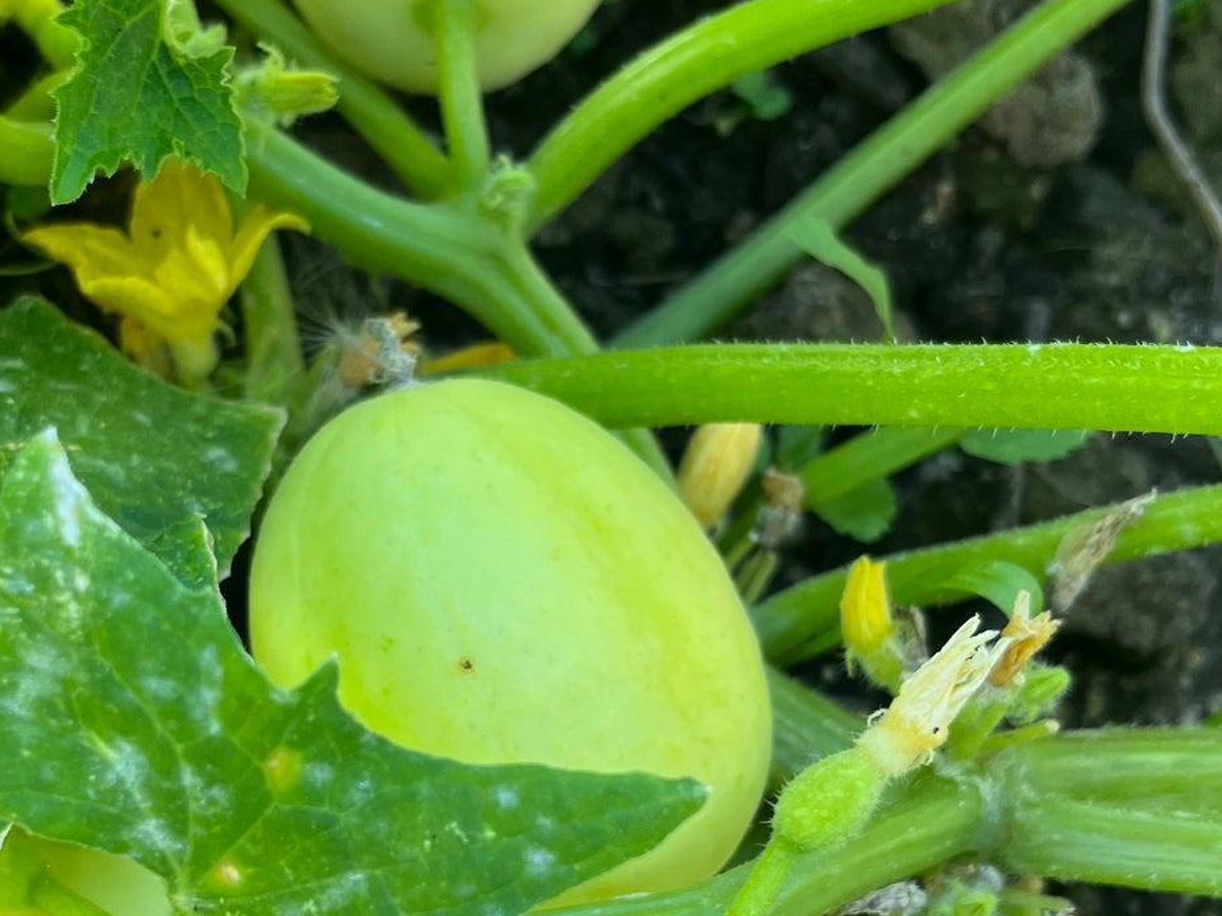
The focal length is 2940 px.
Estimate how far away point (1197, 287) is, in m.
0.657
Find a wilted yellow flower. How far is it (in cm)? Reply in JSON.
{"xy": [165, 261], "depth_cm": 53.0}
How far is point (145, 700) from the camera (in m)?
0.371
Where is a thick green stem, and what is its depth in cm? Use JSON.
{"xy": [936, 119], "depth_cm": 60.9}
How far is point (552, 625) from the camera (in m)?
0.462
